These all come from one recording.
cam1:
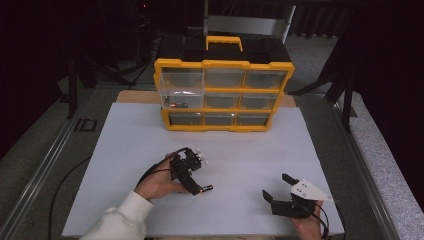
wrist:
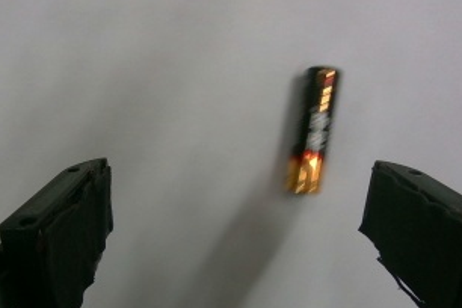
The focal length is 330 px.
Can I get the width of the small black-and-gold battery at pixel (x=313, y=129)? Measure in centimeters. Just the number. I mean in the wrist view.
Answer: 1.2
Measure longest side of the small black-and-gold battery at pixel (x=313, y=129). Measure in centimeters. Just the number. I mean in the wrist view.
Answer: 5.0
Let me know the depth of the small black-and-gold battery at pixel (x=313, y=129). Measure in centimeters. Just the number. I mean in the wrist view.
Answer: 13.0
